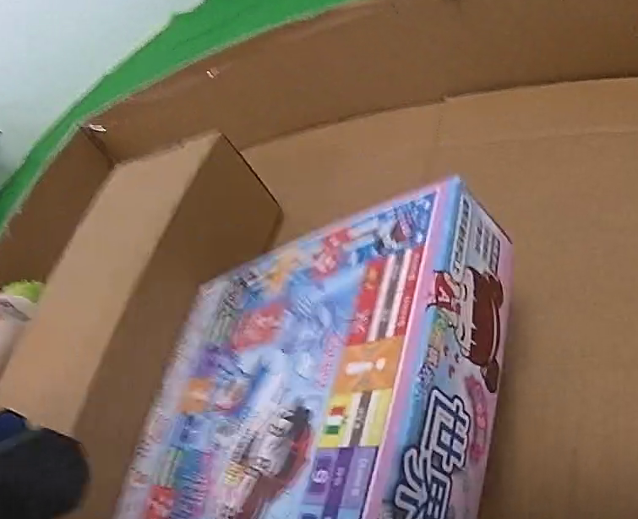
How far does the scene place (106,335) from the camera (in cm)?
17.9

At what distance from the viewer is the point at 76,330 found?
0.192 meters

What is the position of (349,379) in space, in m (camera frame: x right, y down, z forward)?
(0.007, 0.027, 0.114)

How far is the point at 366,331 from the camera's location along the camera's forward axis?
12.0 centimetres

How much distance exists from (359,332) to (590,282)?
9.5 centimetres

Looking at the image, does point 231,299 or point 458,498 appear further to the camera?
point 231,299

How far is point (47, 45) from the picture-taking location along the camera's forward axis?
0.948 m

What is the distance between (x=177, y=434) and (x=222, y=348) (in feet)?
0.105

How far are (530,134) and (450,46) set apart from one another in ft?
0.201

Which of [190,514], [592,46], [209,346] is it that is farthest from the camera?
[592,46]

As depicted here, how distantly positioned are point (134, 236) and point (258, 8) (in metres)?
0.651

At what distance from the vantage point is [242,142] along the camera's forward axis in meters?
0.347

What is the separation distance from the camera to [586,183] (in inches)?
7.53

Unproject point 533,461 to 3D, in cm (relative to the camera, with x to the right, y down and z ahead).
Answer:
(6.3, 5.5, 13.3)

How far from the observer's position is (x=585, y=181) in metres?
0.192

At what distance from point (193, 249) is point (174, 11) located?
1.075 metres

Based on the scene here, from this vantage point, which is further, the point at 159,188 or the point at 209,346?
the point at 159,188

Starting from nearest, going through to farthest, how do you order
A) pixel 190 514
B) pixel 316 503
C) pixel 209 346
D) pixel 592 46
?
pixel 316 503
pixel 190 514
pixel 209 346
pixel 592 46

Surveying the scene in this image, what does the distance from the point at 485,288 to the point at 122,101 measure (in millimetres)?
316

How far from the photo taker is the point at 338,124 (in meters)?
0.305

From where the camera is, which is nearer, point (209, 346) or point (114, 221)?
point (209, 346)

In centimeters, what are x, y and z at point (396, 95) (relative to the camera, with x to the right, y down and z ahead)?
(4.2, -9.3, 27.7)

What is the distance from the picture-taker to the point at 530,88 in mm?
246
